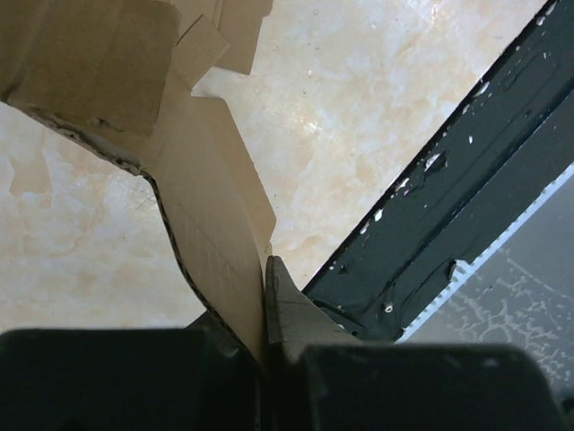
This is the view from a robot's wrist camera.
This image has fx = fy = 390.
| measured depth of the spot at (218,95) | 275 millimetres |
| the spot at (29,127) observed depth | 260 millimetres |
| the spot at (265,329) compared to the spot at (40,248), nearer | the spot at (265,329) |
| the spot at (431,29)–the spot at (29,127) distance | 294 millimetres |
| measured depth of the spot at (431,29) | 282 millimetres |
